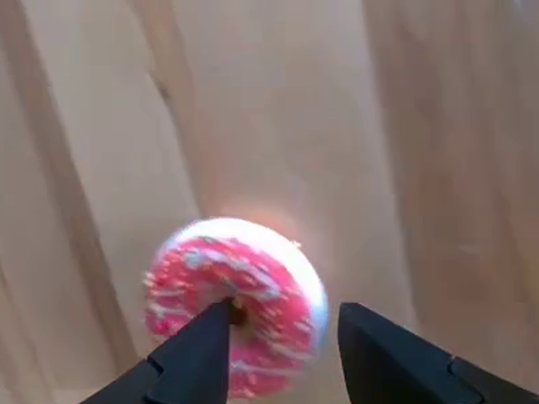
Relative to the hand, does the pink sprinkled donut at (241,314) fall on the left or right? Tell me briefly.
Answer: For alignment with the pink sprinkled donut at (241,314), the direction of travel is left.
